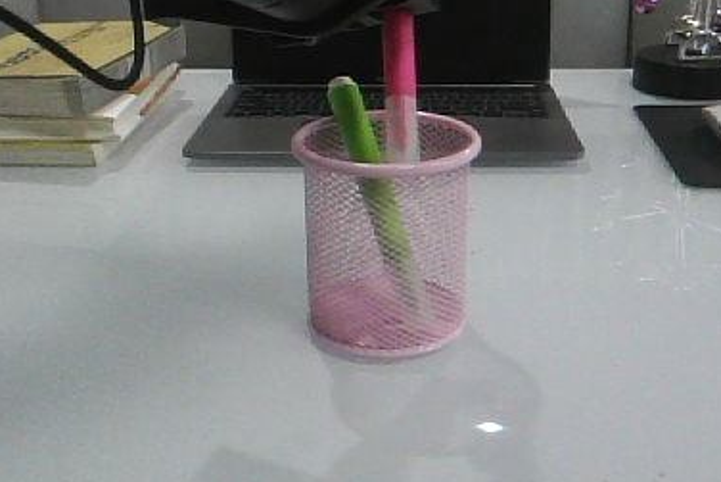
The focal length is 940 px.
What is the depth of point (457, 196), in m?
0.436
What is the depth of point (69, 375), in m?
0.446
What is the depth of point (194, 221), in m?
0.621
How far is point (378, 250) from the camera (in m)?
0.429
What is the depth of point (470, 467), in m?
0.382
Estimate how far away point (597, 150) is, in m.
0.748
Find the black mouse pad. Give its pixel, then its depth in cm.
(698, 146), 73.8 cm
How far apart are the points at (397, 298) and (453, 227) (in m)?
0.042
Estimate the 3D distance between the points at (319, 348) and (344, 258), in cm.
5.4
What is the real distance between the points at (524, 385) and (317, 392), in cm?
9.6
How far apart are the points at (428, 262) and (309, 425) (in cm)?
9.2
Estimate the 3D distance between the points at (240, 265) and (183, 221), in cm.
8.3
